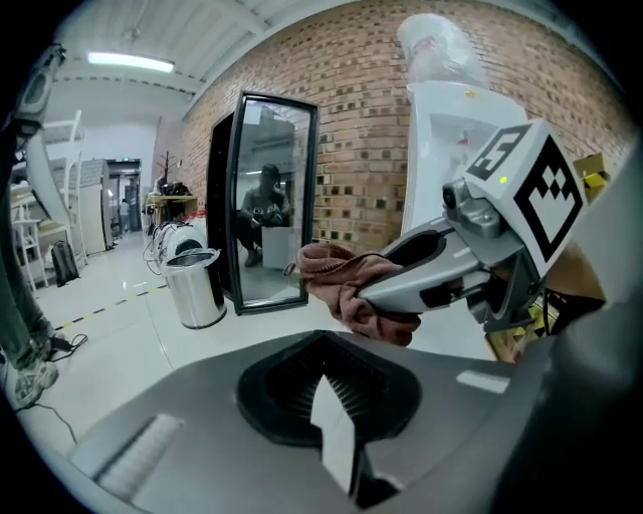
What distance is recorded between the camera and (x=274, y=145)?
554 millimetres

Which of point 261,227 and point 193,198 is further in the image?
point 193,198

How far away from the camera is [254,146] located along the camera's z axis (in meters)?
0.520

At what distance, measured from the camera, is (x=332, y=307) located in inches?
5.44

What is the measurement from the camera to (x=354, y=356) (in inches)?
2.85

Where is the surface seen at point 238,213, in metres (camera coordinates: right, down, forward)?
(-0.336, -0.177, 0.567)

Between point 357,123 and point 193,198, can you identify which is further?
point 193,198

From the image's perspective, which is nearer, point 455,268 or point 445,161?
point 455,268

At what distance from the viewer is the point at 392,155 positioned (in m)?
0.583

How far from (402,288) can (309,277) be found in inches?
3.19

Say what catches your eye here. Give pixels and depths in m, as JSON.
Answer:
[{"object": "cloth", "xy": [336, 281], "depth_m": 0.140}]

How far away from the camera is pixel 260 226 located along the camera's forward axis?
627 mm

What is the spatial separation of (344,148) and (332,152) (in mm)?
69

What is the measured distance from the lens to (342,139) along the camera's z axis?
0.669 meters

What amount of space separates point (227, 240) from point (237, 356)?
60.7cm

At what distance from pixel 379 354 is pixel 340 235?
0.758m

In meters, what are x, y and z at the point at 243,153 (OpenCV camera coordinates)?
(-0.312, -0.421, 0.508)

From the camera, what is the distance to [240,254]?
0.616 m
